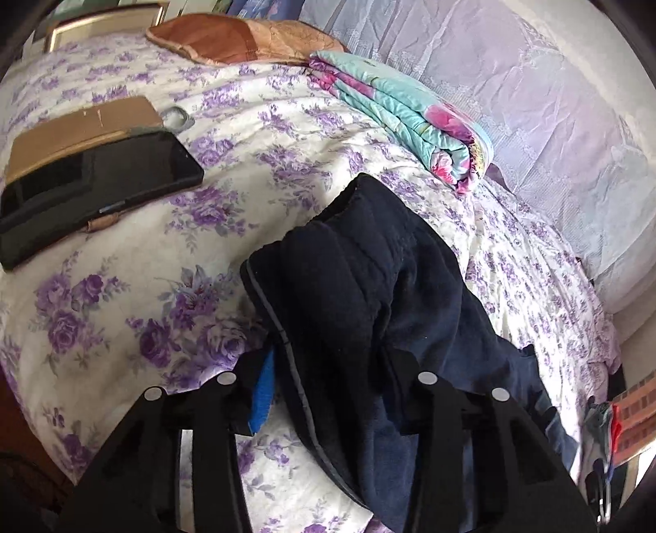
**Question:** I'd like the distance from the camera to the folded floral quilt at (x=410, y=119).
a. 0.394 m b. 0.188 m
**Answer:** a.

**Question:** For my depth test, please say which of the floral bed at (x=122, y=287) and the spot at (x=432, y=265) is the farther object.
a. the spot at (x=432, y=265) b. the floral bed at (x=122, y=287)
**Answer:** a.

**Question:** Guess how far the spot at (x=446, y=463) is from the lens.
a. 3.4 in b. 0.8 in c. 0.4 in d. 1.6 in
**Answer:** d.

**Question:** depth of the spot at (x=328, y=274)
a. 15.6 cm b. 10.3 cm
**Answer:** b.

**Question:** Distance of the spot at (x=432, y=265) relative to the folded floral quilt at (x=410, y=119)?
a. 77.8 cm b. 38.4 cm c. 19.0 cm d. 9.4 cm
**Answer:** b.

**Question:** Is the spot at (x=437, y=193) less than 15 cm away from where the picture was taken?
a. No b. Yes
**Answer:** a.

